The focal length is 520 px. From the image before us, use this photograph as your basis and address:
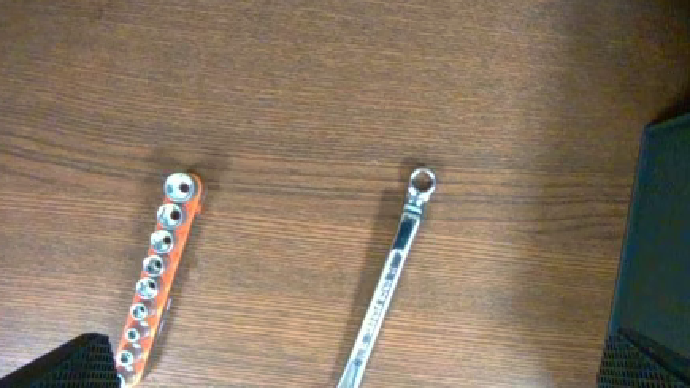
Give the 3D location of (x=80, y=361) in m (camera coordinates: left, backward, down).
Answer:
(0.044, -0.087, 0.028)

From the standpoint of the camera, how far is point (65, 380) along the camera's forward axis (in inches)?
3.25

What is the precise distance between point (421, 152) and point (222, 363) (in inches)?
6.41

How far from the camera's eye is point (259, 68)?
0.30 meters

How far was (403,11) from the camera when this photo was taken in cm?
29.8

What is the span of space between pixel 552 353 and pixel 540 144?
11.9cm

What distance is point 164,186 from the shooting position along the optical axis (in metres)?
0.29

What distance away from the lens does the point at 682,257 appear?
239 millimetres

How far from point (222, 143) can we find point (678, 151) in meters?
0.25

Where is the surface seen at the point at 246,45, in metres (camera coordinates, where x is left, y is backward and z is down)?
(0.057, -0.298, -0.087)

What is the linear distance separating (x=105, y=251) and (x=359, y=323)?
0.489ft

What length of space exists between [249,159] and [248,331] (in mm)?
97

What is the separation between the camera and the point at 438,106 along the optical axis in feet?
0.97

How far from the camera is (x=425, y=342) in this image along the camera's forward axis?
29.1cm

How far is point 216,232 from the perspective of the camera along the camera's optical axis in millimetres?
295

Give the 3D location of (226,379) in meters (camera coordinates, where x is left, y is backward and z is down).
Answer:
(0.066, -0.292, 0.103)

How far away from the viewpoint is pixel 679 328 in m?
0.23

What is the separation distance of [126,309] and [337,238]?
0.409 ft
